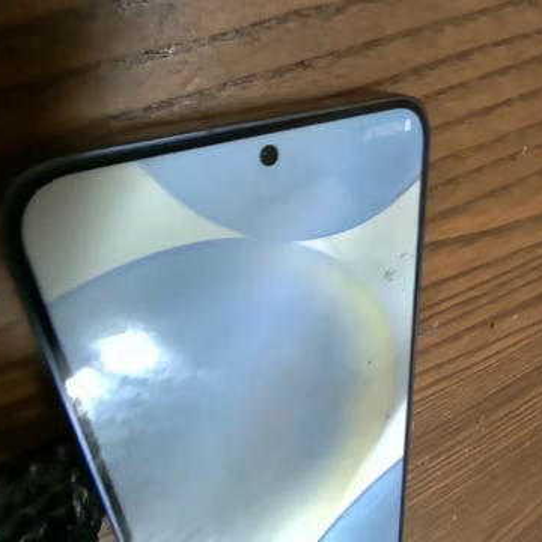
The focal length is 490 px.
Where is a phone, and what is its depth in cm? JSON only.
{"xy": [216, 246], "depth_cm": 8.5}
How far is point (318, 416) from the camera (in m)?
0.114
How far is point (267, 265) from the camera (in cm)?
9.2
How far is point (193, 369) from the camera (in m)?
0.091
